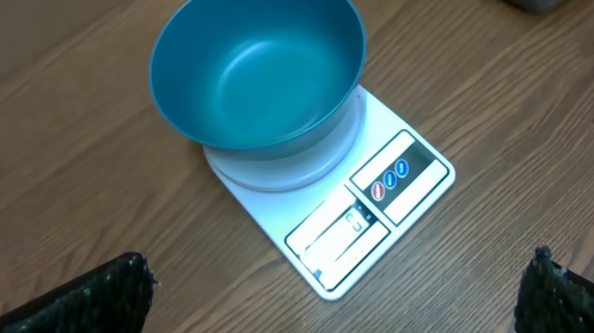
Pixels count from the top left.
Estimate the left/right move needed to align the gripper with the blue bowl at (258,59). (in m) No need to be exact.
left by 0.08
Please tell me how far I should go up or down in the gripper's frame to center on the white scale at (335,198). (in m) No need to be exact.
down by 0.11
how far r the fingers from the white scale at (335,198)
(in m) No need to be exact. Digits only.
0.23
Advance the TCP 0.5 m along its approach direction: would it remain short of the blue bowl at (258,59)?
No
